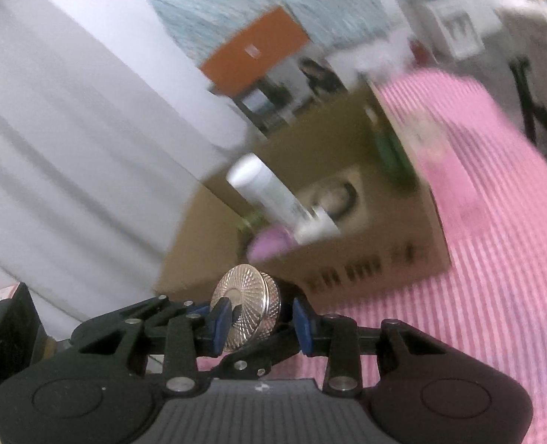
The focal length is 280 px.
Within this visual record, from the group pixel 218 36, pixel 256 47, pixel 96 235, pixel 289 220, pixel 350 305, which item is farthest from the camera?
pixel 218 36

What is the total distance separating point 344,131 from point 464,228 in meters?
0.195

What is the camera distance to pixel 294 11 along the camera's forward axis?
1.298 meters

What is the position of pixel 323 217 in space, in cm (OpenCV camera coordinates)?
(5.3, -0.5, 29.7)

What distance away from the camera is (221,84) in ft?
3.436

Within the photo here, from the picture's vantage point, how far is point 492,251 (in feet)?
0.626

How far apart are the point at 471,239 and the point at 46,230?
130.3cm

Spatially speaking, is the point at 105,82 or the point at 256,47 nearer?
the point at 256,47

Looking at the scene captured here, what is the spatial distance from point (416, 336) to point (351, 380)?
0.032m

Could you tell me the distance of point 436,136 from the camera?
0.309 metres

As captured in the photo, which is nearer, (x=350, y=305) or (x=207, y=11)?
(x=350, y=305)

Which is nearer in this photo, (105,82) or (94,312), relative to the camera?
(94,312)

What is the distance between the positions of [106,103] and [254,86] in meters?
0.853

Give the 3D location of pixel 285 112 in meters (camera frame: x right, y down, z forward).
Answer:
(0.055, -0.479, 1.155)

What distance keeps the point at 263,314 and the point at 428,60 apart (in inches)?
69.30

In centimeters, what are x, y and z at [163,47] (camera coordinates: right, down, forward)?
(-66.4, -110.1, 138.2)

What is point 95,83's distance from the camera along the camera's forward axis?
3.828 ft

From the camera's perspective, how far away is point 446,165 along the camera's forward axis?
0.922ft

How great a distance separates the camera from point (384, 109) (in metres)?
0.233

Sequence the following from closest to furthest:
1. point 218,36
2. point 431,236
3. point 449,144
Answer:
1. point 431,236
2. point 449,144
3. point 218,36

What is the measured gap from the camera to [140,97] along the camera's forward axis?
124.4 centimetres

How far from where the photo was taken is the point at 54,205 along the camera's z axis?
0.920 metres

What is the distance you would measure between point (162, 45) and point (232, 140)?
797 millimetres
